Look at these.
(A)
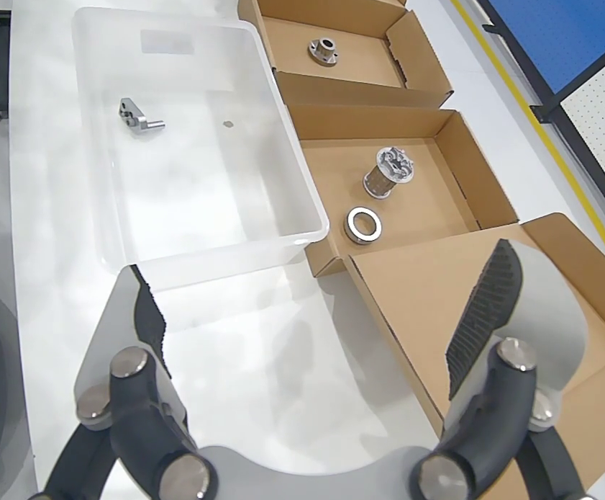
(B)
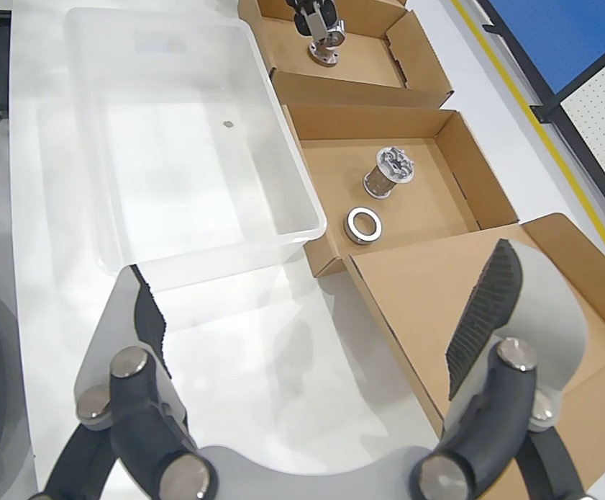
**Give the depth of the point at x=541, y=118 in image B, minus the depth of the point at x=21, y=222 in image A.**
1573 mm

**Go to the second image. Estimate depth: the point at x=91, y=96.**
407 mm

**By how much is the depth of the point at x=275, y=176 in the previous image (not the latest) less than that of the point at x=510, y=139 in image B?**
1263 mm

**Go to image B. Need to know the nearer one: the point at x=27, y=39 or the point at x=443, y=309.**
the point at x=443, y=309

